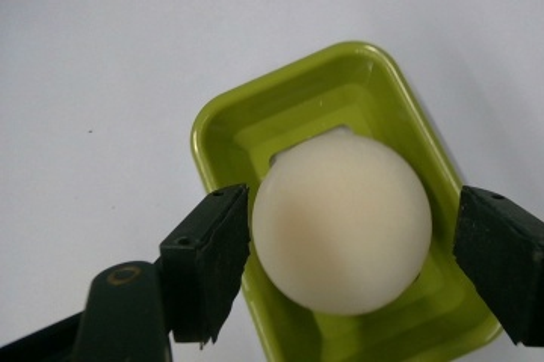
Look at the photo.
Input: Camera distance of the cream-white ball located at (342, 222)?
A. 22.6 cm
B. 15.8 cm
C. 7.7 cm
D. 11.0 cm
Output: D
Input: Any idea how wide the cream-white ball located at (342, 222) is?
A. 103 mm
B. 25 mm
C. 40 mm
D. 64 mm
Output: D
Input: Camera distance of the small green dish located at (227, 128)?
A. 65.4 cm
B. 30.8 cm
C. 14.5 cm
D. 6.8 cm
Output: C
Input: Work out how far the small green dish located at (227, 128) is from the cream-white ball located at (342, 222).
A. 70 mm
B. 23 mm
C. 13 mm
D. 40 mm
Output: A
